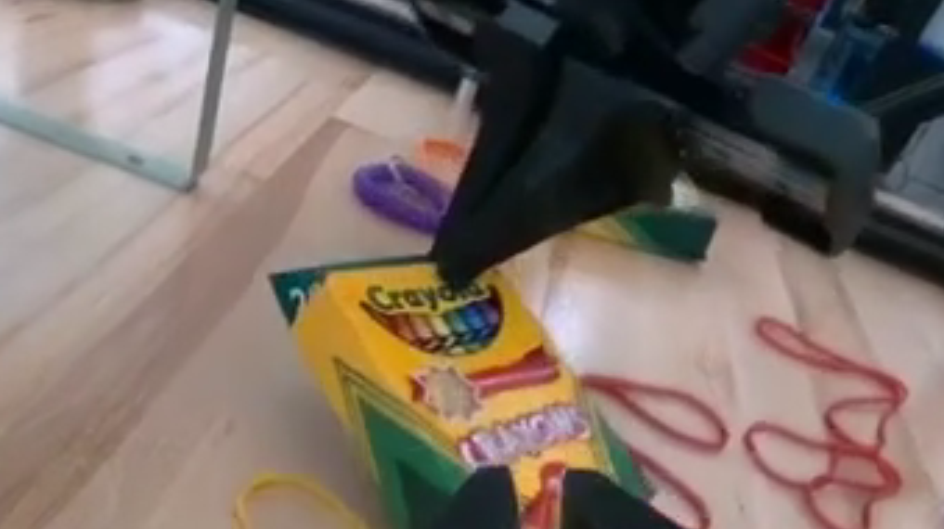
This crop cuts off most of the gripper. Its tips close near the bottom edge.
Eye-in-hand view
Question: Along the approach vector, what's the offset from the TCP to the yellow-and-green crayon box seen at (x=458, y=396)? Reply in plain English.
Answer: Moving straight along its axis, the tool tip reaches the level of the yellow-and-green crayon box seen at (x=458, y=396) after 13.8 cm.

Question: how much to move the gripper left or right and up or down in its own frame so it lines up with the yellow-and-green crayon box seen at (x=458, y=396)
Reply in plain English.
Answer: To center the yellow-and-green crayon box seen at (x=458, y=396) on the tool axis, the gripper moves 1.1 cm to the left and 4.1 cm down.

